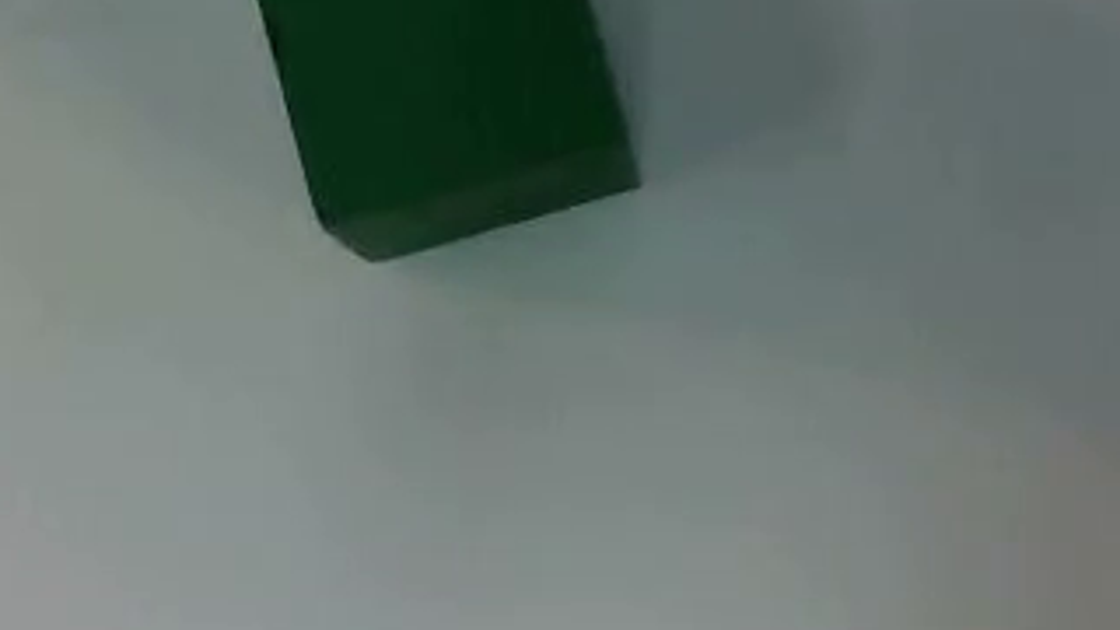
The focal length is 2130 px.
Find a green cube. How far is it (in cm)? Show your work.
Pixel: (439, 54)
Opposite edges: (285, 96), (588, 8)
Apparent span = sqrt((588 - 285)^2 + (96 - 8)^2) = 316 px
Actual span ≈ 4.8 cm
Distance = focal length * actual span / apparent span = 2130 * 4.8 / 316 = 32.4 cm
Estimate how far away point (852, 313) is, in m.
0.359
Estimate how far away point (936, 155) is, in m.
0.360
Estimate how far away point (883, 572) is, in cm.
35.3
